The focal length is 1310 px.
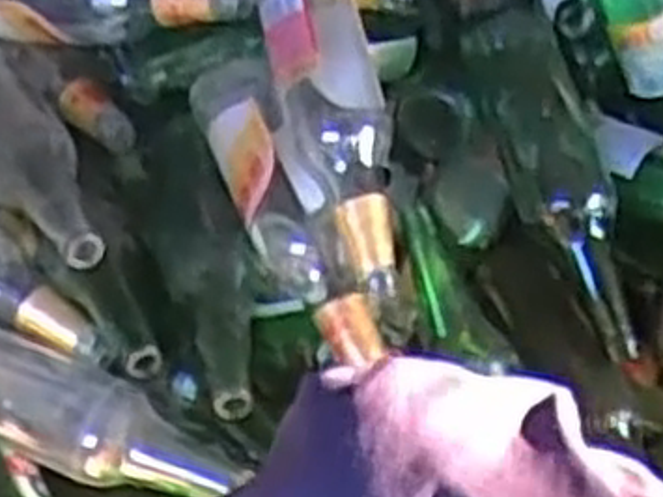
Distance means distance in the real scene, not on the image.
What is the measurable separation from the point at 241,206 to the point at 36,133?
152 mm

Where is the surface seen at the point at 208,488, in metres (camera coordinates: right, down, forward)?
(-0.079, 0.153, 0.853)

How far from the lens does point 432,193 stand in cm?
101.1

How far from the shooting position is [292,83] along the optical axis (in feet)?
2.853

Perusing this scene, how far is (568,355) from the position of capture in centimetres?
100.6

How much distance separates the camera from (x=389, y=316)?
0.931m

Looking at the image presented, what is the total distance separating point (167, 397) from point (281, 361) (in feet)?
0.267

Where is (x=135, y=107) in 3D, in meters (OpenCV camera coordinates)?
(-0.150, -0.109, 1.004)

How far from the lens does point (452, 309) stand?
0.946 metres

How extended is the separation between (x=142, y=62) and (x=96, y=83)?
0.137 feet

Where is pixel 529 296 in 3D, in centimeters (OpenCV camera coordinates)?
(14.9, 3.5, 99.1)

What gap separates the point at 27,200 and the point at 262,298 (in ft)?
0.572

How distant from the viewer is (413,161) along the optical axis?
100.7 cm

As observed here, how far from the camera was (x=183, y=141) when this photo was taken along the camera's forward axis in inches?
39.76

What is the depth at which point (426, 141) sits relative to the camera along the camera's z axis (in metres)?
0.969

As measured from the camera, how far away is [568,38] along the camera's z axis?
3.054ft
